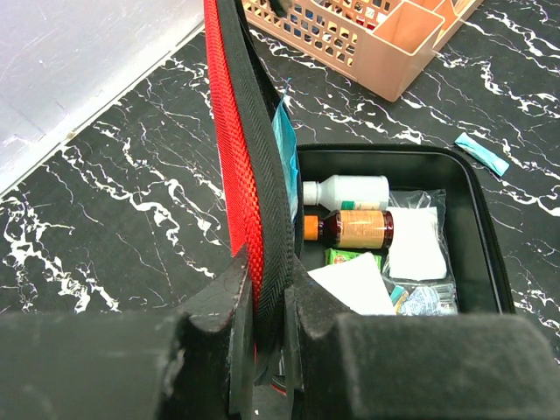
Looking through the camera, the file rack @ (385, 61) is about 45.6 cm away.
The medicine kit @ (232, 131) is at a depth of 10.6 cm.
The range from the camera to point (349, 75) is 52.4 cm.
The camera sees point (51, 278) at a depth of 42.7 cm.
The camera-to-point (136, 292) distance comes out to 41.5 cm.
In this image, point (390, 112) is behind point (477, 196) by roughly 14.9 cm.
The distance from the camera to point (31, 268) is 43.3 cm.
